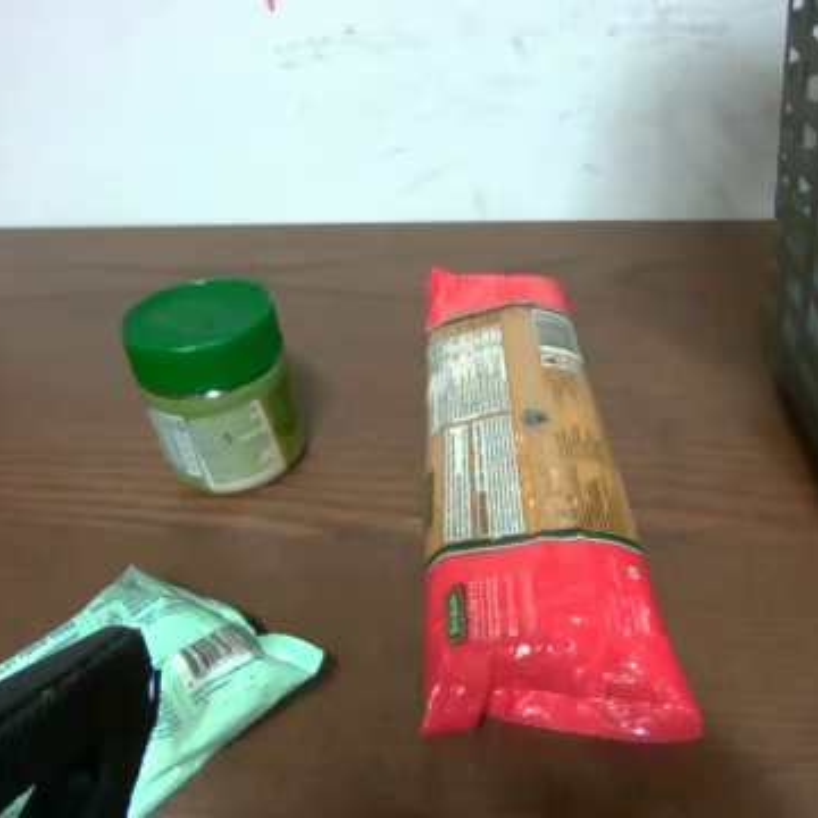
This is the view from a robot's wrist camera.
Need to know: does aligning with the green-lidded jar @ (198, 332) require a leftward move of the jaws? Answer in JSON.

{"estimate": true}

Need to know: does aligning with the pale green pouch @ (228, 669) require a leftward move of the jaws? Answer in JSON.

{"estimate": true}

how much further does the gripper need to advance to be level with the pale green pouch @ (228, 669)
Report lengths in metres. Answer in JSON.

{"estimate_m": 0.107}

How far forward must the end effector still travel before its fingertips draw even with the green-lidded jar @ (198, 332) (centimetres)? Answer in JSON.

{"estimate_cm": 22.7}

